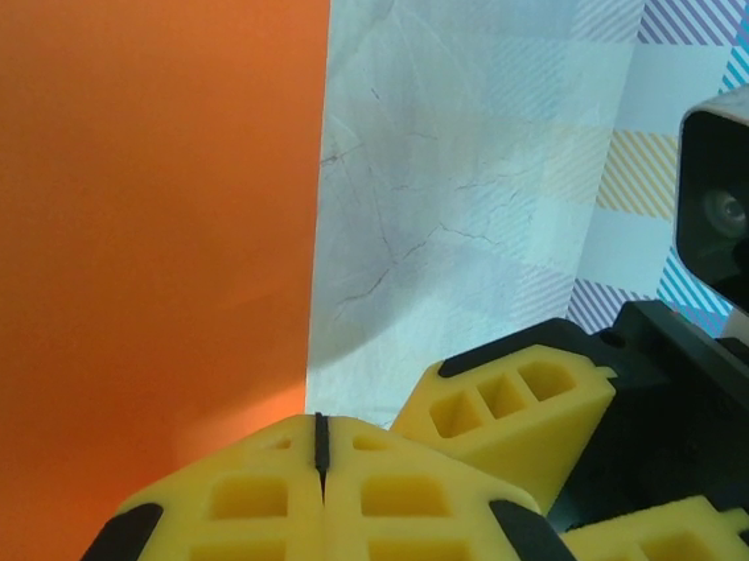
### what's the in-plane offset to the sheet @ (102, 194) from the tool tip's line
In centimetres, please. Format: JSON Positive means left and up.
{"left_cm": 3.5, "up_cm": 4.4}

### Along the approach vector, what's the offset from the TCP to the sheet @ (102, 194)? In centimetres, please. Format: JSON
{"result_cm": 1.0}

